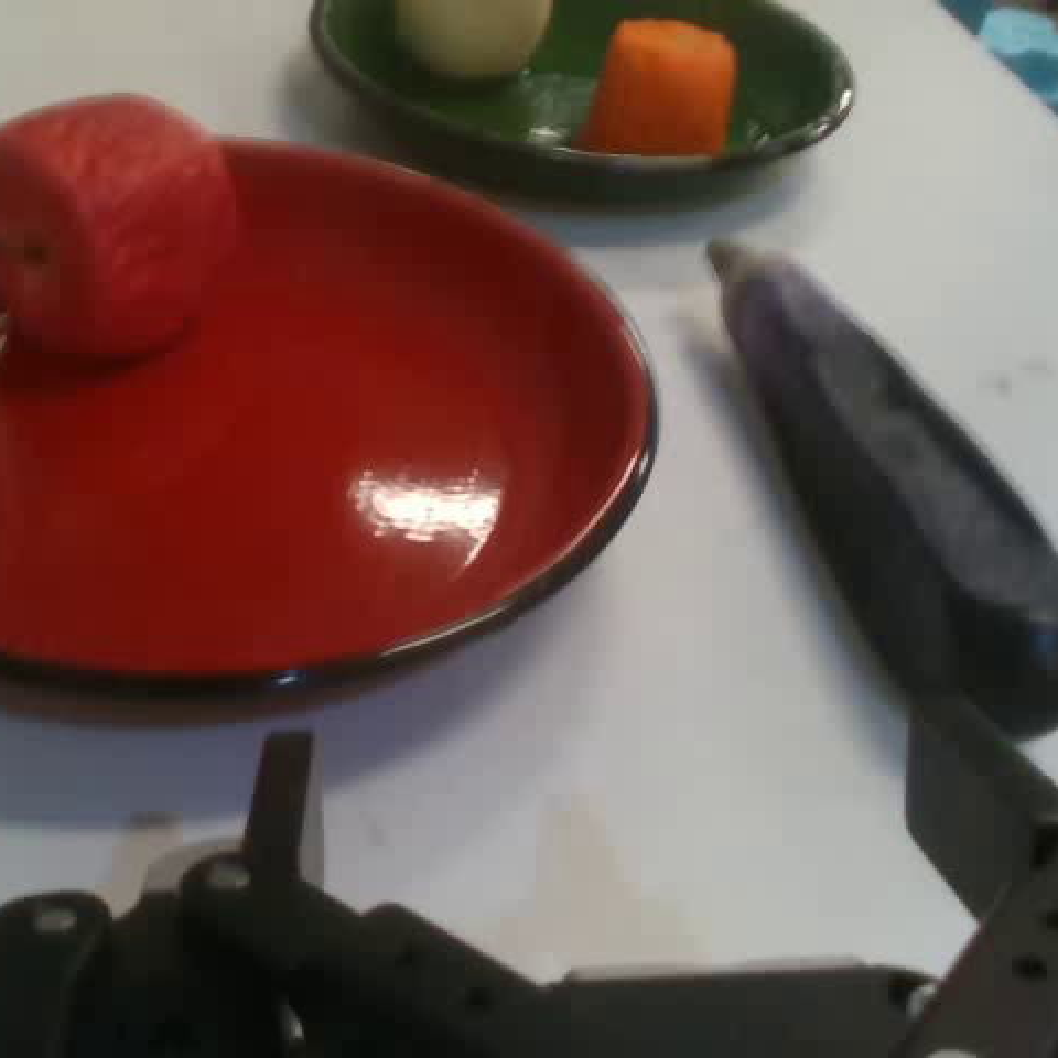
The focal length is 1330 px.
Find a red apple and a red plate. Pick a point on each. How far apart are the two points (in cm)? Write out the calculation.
Red apple: pixel (93, 223), depth ≈ 36.5 cm
Red plate: pixel (380, 552), depth ≈ 35.2 cm
Offset across the image ≈ 11.9 cm
Depth offset = 36.5 - 35.2 = 1.3 cm
Distance = sqrt(offset across the image^2 + depth offset^2) = sqrt(11.9^2 + 1.3^2) = 12.0 cm
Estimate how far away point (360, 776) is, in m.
0.300
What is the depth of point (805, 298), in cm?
41.0
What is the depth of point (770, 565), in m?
0.367
